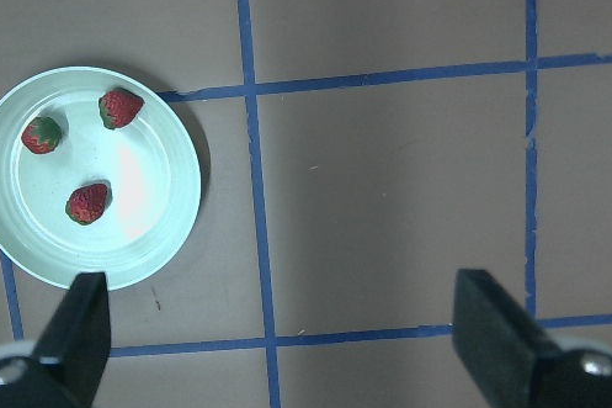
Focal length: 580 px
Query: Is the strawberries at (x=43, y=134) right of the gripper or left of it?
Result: left
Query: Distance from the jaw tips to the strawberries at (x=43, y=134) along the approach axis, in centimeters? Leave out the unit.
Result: 31.7
